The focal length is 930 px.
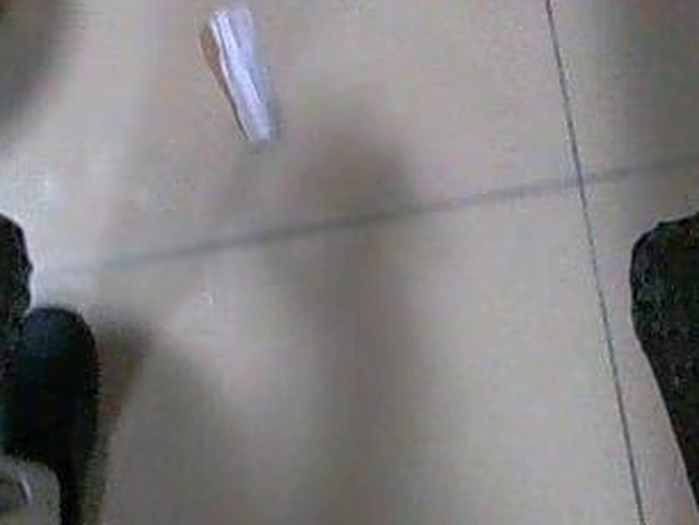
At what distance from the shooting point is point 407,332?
65.2cm

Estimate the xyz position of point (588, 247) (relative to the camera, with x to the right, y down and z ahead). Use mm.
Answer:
(170, -13, 681)

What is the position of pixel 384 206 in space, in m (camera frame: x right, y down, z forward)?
(0.024, -0.041, 0.646)

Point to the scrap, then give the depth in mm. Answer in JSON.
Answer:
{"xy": [240, 69], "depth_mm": 606}

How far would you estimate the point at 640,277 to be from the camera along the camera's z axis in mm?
104

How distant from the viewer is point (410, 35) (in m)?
0.65

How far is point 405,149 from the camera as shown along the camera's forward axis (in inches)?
25.47

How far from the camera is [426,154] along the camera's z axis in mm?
650

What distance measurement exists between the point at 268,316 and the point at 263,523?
0.14m

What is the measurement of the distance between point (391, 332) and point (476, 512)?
0.14 meters

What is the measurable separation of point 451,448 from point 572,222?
0.595ft

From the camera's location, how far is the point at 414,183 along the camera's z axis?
0.65 meters

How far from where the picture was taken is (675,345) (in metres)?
0.10

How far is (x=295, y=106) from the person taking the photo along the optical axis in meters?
0.63

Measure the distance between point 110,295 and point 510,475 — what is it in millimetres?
303
